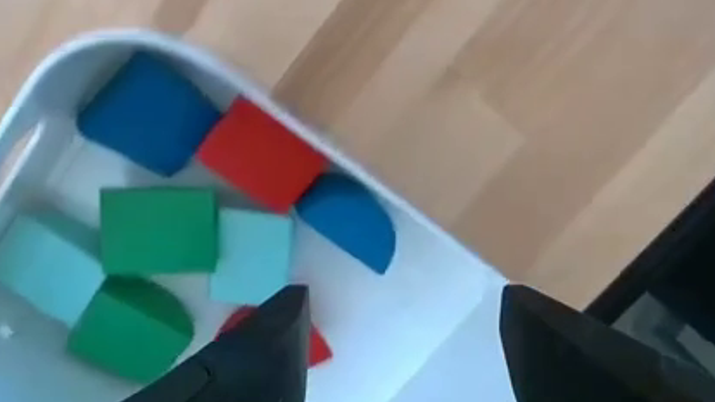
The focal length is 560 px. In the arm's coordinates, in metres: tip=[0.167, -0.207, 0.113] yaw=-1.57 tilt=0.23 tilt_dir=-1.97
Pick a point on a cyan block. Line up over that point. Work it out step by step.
Cyan block: at (45, 264)
Spot straight below the gripper: (319, 157)
Error right in the picture ~ -0.099 m
Error up in the picture ~ -0.036 m
Picture right, in the arm's axes = (cos(yaw), sin(yaw)) = (cos(-1.57), sin(-1.57)) = (0.001, -1.000)
Picture up, in the arm's axes = (-sin(yaw), cos(yaw)) = (1.000, 0.001)
Move = error right * picture right + error up * picture up = -0.099 * (0.001, -1.000) + (-0.036) * (1.000, 0.001) = (-0.036, 0.099) m
Target = tip + move = (0.167, -0.207) + (-0.036, 0.099) = (0.131, -0.108) m
Distance to move = sqrt((-0.036)**2 + 0.099**2) = 0.105 m
Lined up before moving (within 0.02 m)? 0.105 >= 0.02, so no
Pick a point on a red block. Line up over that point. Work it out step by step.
Red block: at (258, 156)
Spot straight below the gripper: (319, 157)
Error right in the picture ~ -0.021 m
Error up in the picture ~ 0.002 m
Picture right, in the arm's axes = (cos(yaw), sin(yaw)) = (cos(-1.57), sin(-1.57)) = (0.001, -1.000)
Picture up, in the arm's axes = (-sin(yaw), cos(yaw)) = (1.000, 0.001)
Move = error right * picture right + error up * picture up = -0.021 * (0.001, -1.000) + 0.002 * (1.000, 0.001) = (0.002, 0.021) m
Target = tip + move = (0.167, -0.207) + (0.002, 0.021) = (0.169, -0.186) m
Distance to move = sqrt(0.002**2 + 0.021**2) = 0.021 m
Lined up before moving (within 0.02 m)? 0.021 >= 0.02, so no
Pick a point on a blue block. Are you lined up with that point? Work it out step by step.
Blue block: at (149, 116)
Spot straight below the gripper: (319, 157)
Error right in the picture ~ -0.054 m
Error up in the picture ~ 0.017 m
Picture right, in the arm's axes = (cos(yaw), sin(yaw)) = (cos(-1.57), sin(-1.57)) = (0.001, -1.000)
Picture up, in the arm's axes = (-sin(yaw), cos(yaw)) = (1.000, 0.001)
Move = error right * picture right + error up * picture up = -0.054 * (0.001, -1.000) + 0.017 * (1.000, 0.001) = (0.017, 0.054) m
Target = tip + move = (0.167, -0.207) + (0.017, 0.054) = (0.184, -0.153) m
Distance to move = sqrt(0.017**2 + 0.054**2) = 0.057 m
Lined up (within 0.02 m)? 0.057 >= 0.02, so no
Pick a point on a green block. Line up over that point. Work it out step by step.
Green block: at (161, 218)
Spot straight below the gripper: (319, 157)
Error right in the picture ~ -0.056 m
Error up in the picture ~ -0.019 m
Picture right, in the arm's axes = (cos(yaw), sin(yaw)) = (cos(-1.57), sin(-1.57)) = (0.001, -1.000)
Picture up, in the arm's axes = (-sin(yaw), cos(yaw)) = (1.000, 0.001)
Move = error right * picture right + error up * picture up = -0.056 * (0.001, -1.000) + (-0.019) * (1.000, 0.001) = (-0.019, 0.056) m
Target = tip + move = (0.167, -0.207) + (-0.019, 0.056) = (0.148, -0.151) m
Distance to move = sqrt((-0.019)**2 + 0.056**2) = 0.059 m
Lined up before moving (within 0.02 m)? 0.059 >= 0.02, so no
